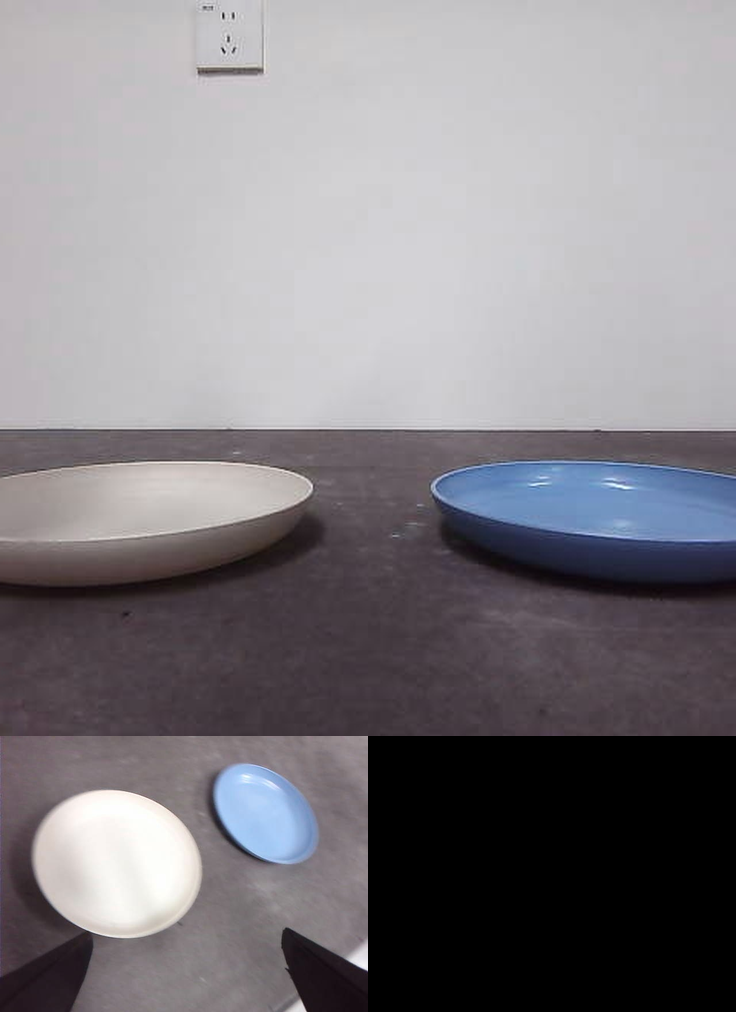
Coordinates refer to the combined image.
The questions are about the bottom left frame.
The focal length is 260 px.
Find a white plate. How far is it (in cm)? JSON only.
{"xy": [116, 864], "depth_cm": 34.3}
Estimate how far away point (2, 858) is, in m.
0.304
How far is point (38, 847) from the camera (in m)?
0.299
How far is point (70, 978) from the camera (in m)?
0.103
